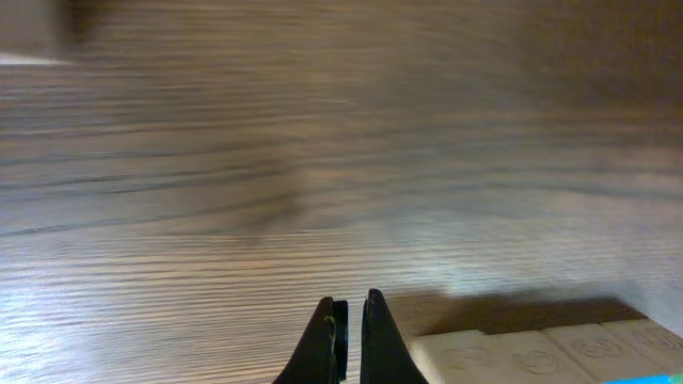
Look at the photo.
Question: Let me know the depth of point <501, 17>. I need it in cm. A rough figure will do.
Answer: roughly 11 cm

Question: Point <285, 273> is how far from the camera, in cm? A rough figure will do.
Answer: roughly 12 cm

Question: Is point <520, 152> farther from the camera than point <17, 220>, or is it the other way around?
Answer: point <520, 152>

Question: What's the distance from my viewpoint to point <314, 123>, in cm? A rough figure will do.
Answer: roughly 11 cm

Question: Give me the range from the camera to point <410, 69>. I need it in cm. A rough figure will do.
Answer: roughly 11 cm

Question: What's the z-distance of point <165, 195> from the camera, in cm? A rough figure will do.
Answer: roughly 11 cm

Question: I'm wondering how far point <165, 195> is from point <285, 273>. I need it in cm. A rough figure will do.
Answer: roughly 5 cm

